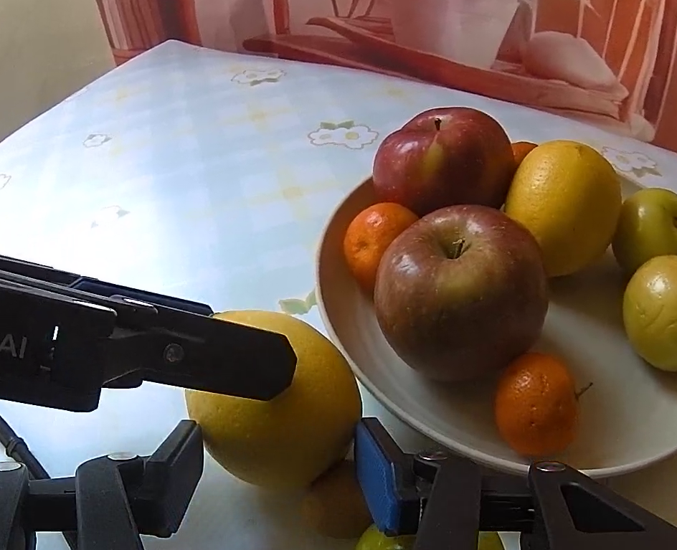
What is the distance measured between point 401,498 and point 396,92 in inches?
14.31

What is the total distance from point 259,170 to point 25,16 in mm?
780

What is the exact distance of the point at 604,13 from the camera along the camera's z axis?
1.276 ft

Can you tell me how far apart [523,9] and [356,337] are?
0.376 meters

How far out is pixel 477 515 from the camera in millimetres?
77

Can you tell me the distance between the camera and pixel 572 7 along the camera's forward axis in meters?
0.402

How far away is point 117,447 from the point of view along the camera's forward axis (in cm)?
19.7

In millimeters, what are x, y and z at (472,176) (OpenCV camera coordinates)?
(60, -44, 230)

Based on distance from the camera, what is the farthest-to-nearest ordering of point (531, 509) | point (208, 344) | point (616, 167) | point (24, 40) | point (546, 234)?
point (24, 40) > point (616, 167) > point (546, 234) > point (208, 344) > point (531, 509)

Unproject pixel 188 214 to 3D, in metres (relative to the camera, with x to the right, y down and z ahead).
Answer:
(-0.088, -0.036, 0.306)

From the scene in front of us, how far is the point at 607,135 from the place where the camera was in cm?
36.2

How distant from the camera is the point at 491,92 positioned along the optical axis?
0.494 m

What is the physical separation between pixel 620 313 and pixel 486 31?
0.339 m

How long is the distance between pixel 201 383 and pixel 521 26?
17.80 inches

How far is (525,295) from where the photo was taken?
0.571 feet

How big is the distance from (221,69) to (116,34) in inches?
13.48

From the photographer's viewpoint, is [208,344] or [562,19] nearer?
[208,344]

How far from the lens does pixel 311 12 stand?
1.809 ft

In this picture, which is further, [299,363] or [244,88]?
[244,88]

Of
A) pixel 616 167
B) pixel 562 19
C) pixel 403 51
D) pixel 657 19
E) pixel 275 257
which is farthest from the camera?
pixel 403 51

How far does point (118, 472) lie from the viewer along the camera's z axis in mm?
86

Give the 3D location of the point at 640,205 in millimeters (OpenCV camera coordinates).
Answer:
(141, -34, 220)

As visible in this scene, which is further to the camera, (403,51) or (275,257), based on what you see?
(403,51)
